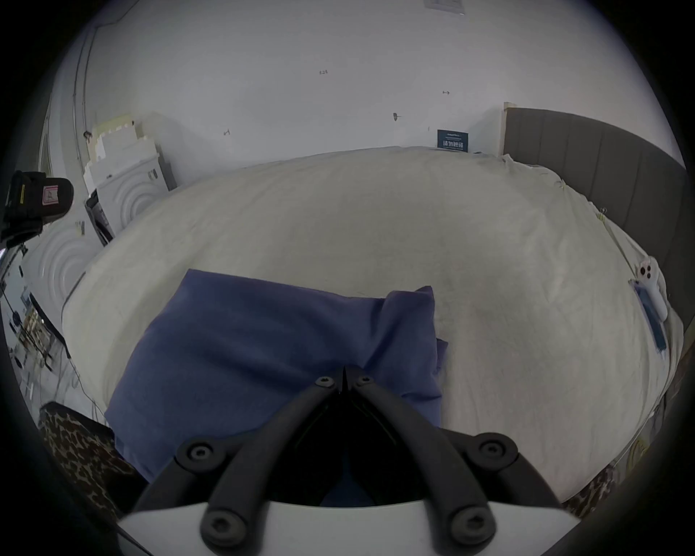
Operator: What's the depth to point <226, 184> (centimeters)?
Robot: Around 62.2 cm
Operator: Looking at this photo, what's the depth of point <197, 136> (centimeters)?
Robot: Around 90.7 cm
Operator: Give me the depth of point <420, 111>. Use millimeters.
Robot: Around 781 mm
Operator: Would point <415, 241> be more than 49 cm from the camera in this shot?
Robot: No
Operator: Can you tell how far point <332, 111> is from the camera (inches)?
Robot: Around 32.8 in
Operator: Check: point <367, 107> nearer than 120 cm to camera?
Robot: Yes
